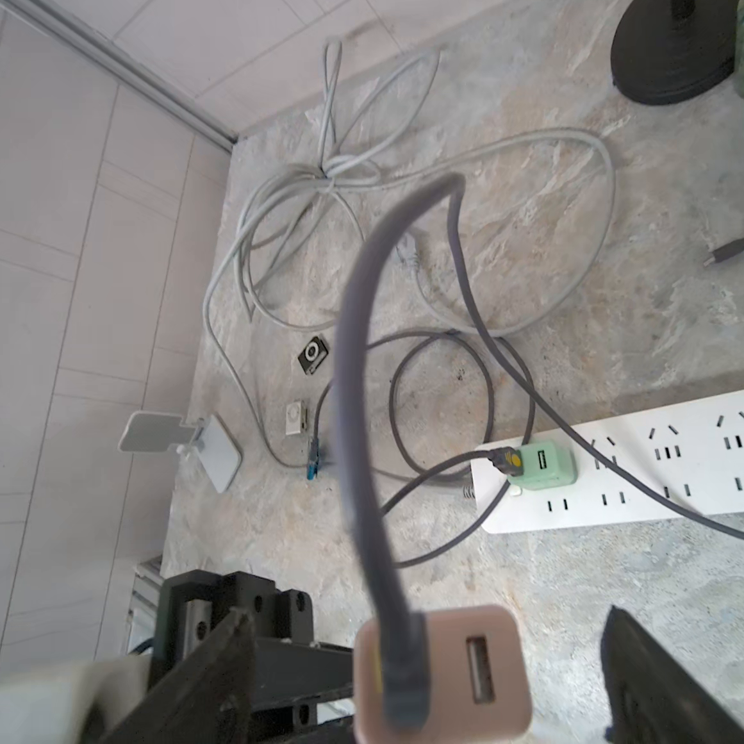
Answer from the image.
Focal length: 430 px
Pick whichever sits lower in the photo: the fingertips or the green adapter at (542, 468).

The fingertips are lower in the photo.

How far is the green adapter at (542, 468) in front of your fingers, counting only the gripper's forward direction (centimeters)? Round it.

Close to 20 centimeters.

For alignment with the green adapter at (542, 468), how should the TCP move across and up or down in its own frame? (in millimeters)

You'd move 87 millimeters to the right and 107 millimeters down.

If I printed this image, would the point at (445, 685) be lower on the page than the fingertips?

Yes.

